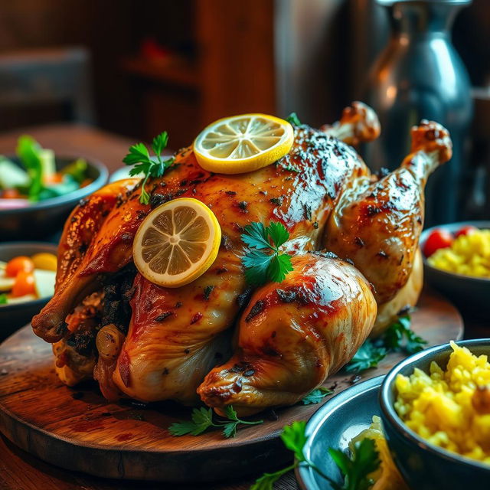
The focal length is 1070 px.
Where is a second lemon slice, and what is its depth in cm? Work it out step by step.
Location: (243, 143)
Edge pixels: (194, 152), (293, 133)
Span in pixels = sqrt((293 - 194)**2 + (152 - 133)**2) = 101 px
Real span ~ 6.4 cm
Depth = focal length * real span / span in pixels = 1070 * 6.4 / 101 = 67.8 cm
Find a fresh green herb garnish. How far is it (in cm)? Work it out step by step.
Location: (208, 422)
Edge pixels: (168, 427), (262, 420)
Span in pixels = sqrt((262 - 168)**2 + (427 - 420)**2) = 94 px
Real span ~ 5.4 cm
Depth = focal length * real span / span in pixels = 1070 * 5.4 / 94 = 61.5 cm
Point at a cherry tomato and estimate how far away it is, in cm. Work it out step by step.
Location: (437, 241)
Edge pixels: (423, 251), (449, 233)
Span in pixels = sqrt((449 - 423)**2 + (251 - 233)**2) = 32 px
Real span ~ 2.5 cm
Depth = focal length * real span / span in pixels = 1070 * 2.5 / 32 = 83.6 cm
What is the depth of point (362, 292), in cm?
63.5
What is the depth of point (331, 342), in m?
0.613
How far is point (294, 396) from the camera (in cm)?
62.4
